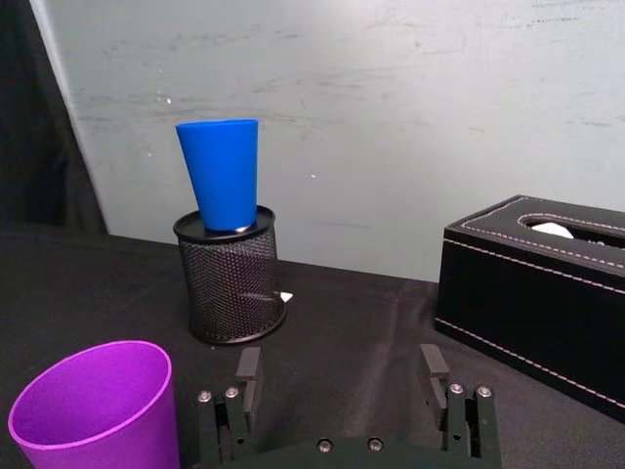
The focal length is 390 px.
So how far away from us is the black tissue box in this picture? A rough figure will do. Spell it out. two hundred fifty-three millimetres
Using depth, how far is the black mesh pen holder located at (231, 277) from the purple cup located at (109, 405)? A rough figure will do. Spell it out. one hundred twenty-seven millimetres
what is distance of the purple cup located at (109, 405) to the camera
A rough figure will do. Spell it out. one hundred ninety-five millimetres
